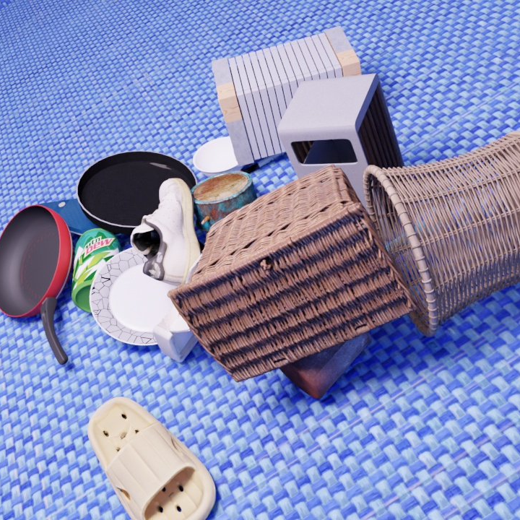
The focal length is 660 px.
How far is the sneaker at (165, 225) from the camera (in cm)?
108.0
